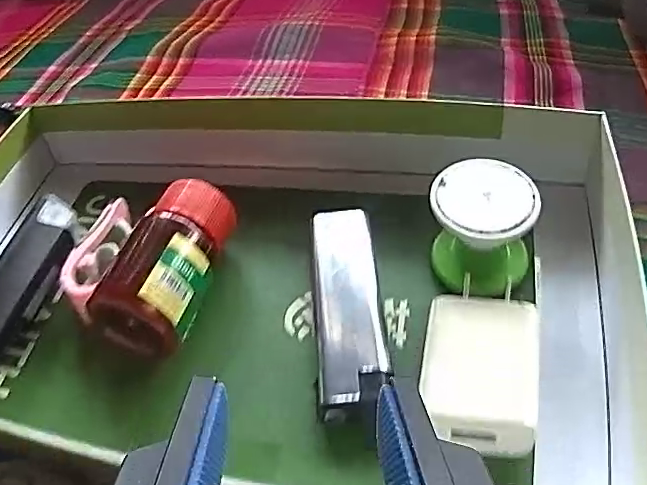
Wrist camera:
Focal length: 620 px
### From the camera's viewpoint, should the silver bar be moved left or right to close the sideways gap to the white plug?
right

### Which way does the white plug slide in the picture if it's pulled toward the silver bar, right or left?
left

